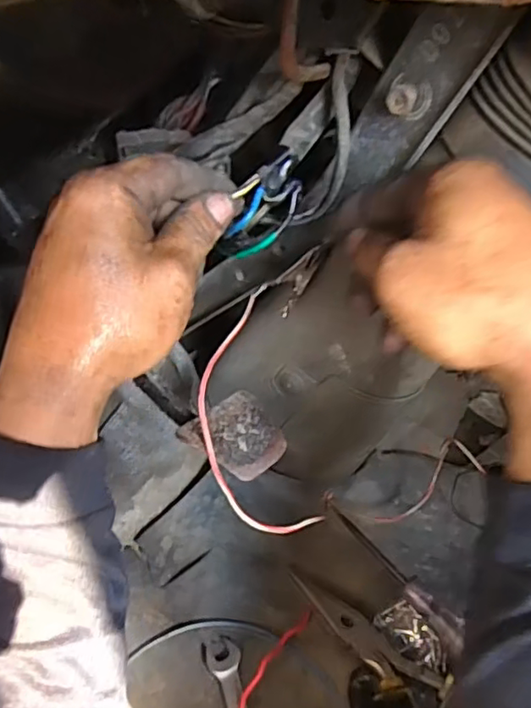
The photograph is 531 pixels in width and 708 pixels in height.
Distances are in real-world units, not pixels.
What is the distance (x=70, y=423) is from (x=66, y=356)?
28mm

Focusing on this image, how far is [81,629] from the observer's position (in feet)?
0.826

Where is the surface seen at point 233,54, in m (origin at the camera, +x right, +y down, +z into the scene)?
(-0.018, -0.167, 0.335)

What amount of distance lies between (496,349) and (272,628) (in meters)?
0.273

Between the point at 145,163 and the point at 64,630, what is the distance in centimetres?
20.7

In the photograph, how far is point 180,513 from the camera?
1.470 feet

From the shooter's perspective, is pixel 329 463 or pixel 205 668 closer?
pixel 205 668

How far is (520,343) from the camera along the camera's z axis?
205 mm

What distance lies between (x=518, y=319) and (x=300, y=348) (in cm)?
21.6

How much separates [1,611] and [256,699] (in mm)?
199

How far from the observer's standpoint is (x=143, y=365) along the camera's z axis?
0.845ft

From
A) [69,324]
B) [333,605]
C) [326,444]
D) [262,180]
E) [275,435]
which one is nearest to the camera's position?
[69,324]

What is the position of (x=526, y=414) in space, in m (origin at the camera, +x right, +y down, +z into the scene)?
(0.094, 0.022, 0.214)

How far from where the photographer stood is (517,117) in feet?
0.873

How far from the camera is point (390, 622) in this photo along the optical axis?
15.53 inches

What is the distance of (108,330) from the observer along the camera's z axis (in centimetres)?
24.4

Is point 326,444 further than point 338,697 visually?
Yes

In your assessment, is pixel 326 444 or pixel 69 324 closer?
pixel 69 324

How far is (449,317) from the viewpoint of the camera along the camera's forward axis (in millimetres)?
220

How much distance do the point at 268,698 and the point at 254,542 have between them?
0.337ft

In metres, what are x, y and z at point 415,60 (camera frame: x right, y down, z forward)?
(0.070, -0.137, 0.280)

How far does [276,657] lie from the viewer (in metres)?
0.381

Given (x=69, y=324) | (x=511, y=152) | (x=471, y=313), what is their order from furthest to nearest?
1. (x=511, y=152)
2. (x=69, y=324)
3. (x=471, y=313)
